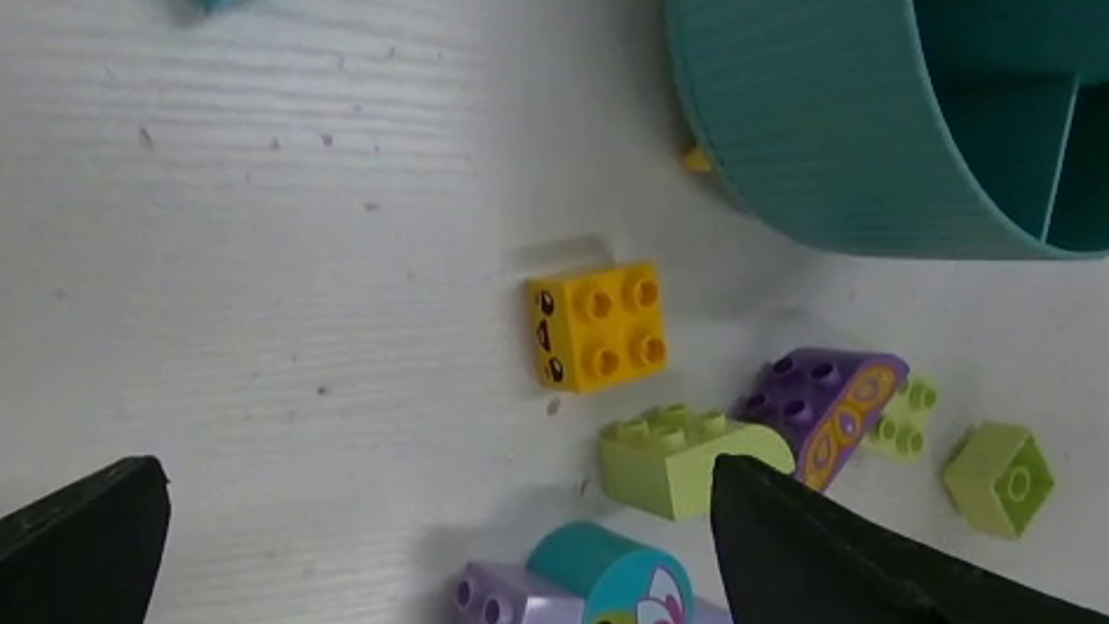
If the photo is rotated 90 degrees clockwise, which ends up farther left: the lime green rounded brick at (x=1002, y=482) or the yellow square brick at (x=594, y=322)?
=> the lime green rounded brick
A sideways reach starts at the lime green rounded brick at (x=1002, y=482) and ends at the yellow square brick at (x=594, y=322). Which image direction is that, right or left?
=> left
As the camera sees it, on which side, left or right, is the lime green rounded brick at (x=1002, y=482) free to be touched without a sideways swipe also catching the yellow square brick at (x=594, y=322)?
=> right
